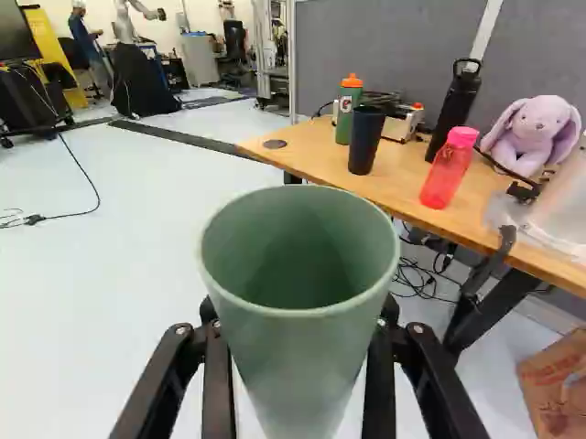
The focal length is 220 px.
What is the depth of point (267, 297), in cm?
13.6
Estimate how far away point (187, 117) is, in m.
3.55
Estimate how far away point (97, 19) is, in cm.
372.8
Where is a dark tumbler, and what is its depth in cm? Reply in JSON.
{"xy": [365, 143], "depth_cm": 55.8}
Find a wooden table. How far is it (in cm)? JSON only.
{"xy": [317, 151], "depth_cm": 76.2}
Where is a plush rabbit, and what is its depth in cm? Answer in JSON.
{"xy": [531, 137], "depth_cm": 55.8}
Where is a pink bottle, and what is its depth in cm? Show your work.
Position in the image: (449, 168)
Opposite edges: (433, 159), (464, 174)
Apparent size = √((464 - 433)² + (174 - 159)²) = 34 px
Physical size ≈ 6.7 cm
Distance = focal length × physical size / apparent size = 220 × 6.7 / 34 = 43.4 cm
